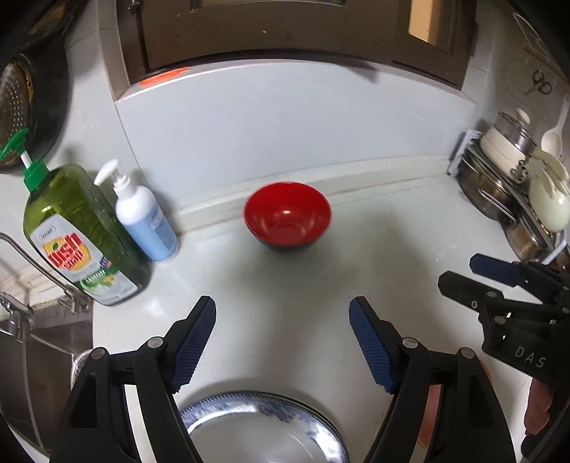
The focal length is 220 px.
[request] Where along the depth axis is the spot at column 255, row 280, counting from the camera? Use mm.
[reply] Depth: 305 mm.
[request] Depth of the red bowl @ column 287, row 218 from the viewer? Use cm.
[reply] It's about 34.8 cm away.
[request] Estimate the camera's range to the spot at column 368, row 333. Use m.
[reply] I'd estimate 0.086 m.
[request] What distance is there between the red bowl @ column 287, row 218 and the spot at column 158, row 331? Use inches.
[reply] 10.3 in
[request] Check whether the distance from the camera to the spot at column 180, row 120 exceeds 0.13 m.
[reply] Yes.
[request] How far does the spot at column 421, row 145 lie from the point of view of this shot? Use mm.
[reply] 393 mm.
